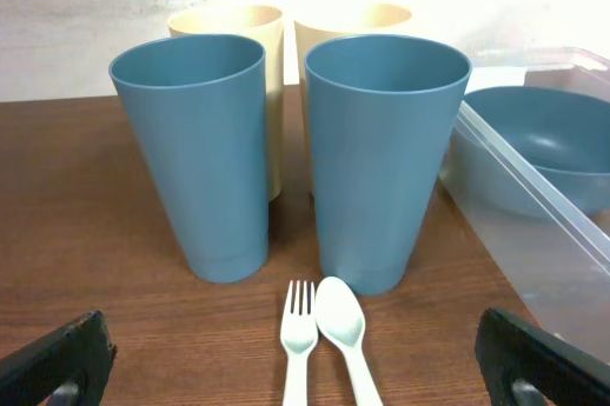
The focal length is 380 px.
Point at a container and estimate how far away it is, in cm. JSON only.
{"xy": [585, 265], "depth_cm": 20.5}
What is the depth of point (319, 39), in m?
0.266
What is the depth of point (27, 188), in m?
0.411
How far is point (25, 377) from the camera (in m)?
0.066
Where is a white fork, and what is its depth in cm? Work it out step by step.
Pixel: (298, 321)
Opposite edges: (282, 343), (316, 343)
Size in pixels = 316 − 282 = 34 px
Physical size ≈ 2.3 cm
Distance = focal length × physical size ÷ size in pixels = 380 × 2.3 ÷ 34 = 25.7 cm
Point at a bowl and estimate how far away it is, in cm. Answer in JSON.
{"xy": [594, 147], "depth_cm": 37.5}
